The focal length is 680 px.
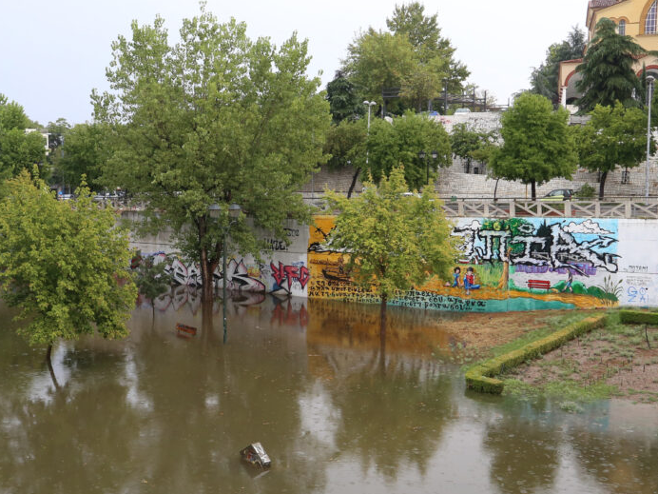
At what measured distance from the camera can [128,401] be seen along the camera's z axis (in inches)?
756

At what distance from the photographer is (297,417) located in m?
18.1

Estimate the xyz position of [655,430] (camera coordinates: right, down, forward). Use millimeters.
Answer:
(7970, 4484, 17035)

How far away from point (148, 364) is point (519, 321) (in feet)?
50.2

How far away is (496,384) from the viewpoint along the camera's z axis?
64.8 ft

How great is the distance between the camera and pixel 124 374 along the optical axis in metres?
21.8

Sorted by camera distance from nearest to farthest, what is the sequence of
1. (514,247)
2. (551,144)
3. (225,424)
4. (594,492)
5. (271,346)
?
(594,492), (225,424), (271,346), (514,247), (551,144)

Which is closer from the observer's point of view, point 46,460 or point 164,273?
point 46,460

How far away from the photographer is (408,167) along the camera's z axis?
147ft

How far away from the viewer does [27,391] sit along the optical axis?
19941 millimetres

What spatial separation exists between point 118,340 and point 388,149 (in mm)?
24405

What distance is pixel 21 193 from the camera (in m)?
22.4

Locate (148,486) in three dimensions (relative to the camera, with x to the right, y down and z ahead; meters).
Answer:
(-3.73, 4.96, 13.97)

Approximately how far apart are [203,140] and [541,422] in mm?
19209

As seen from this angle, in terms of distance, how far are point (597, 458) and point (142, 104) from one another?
80.4 feet

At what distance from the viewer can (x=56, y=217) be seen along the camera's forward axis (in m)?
21.4

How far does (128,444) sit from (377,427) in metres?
6.18

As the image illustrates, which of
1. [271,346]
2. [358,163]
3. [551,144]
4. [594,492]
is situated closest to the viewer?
[594,492]

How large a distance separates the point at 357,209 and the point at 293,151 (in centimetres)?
722

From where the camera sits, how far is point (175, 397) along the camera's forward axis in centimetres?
1954

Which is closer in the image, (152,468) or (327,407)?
(152,468)

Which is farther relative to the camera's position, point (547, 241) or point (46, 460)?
point (547, 241)

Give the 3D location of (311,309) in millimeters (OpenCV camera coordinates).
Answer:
(-873, 3080, 33494)
